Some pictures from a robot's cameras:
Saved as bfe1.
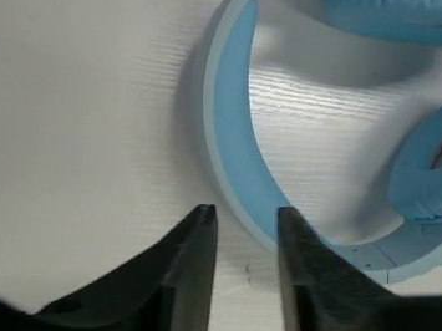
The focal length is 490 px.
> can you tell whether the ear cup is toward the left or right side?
Right
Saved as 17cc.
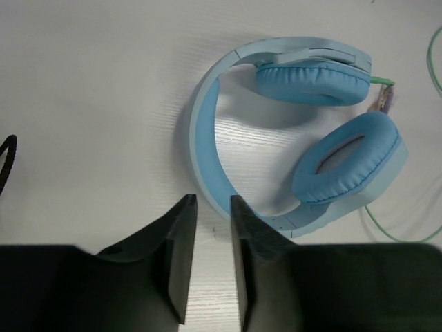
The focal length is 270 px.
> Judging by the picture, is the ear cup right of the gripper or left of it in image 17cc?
Right
